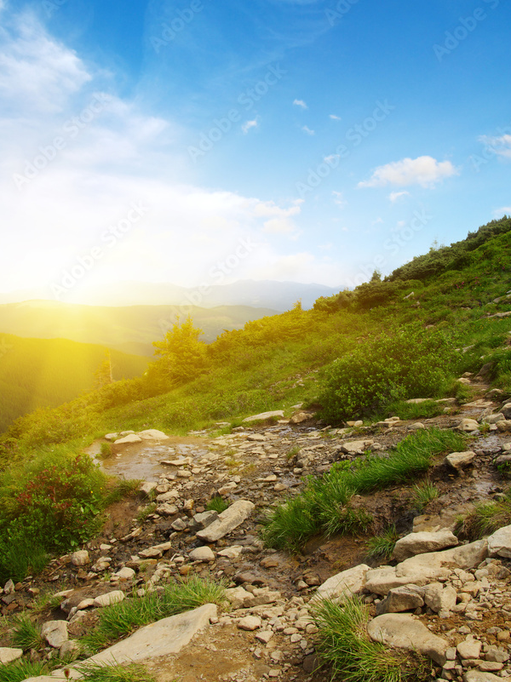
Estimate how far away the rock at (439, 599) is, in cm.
273.2
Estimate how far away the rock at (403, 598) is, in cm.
278.5
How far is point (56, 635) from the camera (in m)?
4.01
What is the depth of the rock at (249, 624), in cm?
320.1
